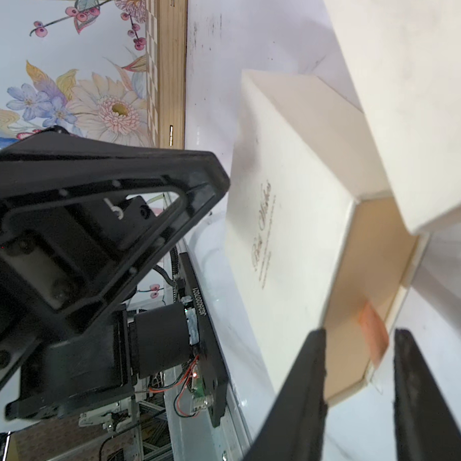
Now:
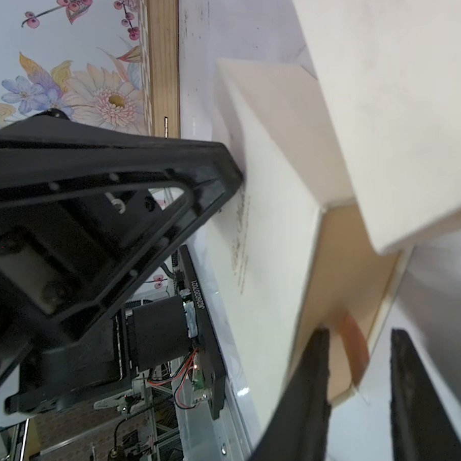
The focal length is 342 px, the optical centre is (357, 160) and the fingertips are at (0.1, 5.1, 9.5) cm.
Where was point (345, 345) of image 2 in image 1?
[364, 330]
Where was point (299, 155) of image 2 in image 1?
[330, 155]
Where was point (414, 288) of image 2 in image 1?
[427, 278]
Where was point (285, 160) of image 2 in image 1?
[317, 159]
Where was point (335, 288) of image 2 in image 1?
[357, 277]
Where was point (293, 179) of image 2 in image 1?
[326, 176]
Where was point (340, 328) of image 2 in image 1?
[358, 315]
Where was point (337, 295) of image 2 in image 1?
[358, 284]
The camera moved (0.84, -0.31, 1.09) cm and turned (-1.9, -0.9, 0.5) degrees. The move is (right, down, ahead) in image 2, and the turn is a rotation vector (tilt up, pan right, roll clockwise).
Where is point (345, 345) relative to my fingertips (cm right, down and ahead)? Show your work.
Same point in image 1: (364, 330)
Lens distortion: small
Corrected for the turn = (364, 330) rotated by (1.9, 0.9, -0.5) degrees = (371, 316)
Parallax in y = 316 - 345 = -29 px
Pixels from centre = 316 - 160 = 156 px
Depth = (focal length × move down - pixels from centre × move ahead) / parallax = (342 × (-0.31) - 156 × 1.09) / (-29) = (-106.02 - 170.04) / (-29) = -276.06 / (-29) = 9.5 cm
Right of the camera ≈ -0.3 cm
Down from the camera ≈ 4.8 cm
From the fingertips = (right, down, depth) - fingertips = (-0.3, 4.8, 9.5) - (0.1, 5.1, 9.5) = (-0.4, -0.3, 0.0) cm
Is that point where the fingertips would close? yes
